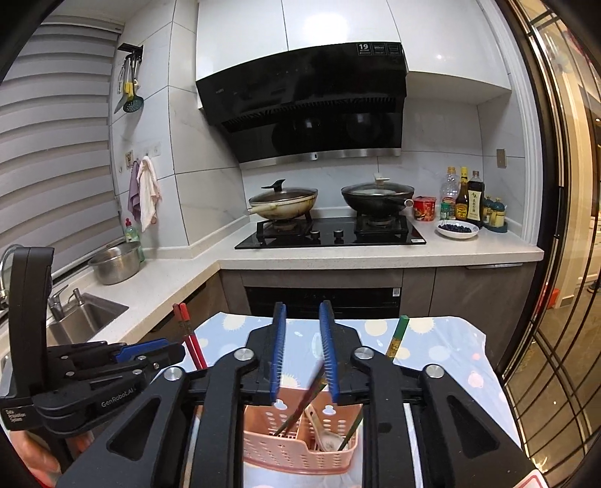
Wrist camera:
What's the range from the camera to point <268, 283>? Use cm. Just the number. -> 85.2
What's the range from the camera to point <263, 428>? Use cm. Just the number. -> 24.5
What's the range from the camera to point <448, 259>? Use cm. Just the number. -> 65.9
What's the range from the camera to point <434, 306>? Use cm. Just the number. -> 73.9
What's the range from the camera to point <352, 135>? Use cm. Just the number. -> 102.2
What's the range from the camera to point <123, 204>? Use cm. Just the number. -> 90.5
